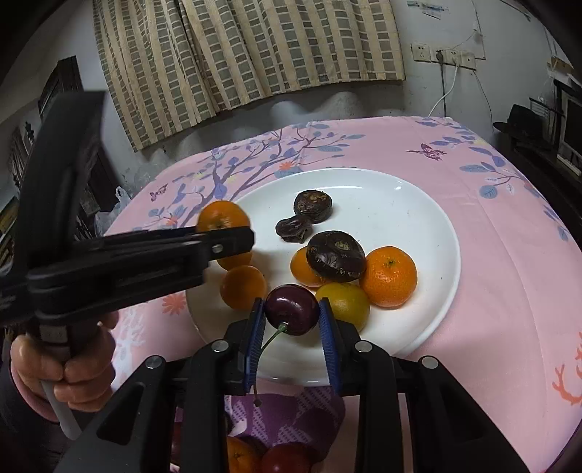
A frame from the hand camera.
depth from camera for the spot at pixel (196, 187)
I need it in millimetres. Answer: 428 mm
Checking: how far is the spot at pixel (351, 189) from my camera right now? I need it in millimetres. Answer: 268 mm
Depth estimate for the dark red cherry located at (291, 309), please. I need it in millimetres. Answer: 109 mm
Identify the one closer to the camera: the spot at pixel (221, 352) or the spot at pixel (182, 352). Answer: the spot at pixel (221, 352)
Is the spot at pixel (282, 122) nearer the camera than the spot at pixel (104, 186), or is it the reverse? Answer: the spot at pixel (282, 122)
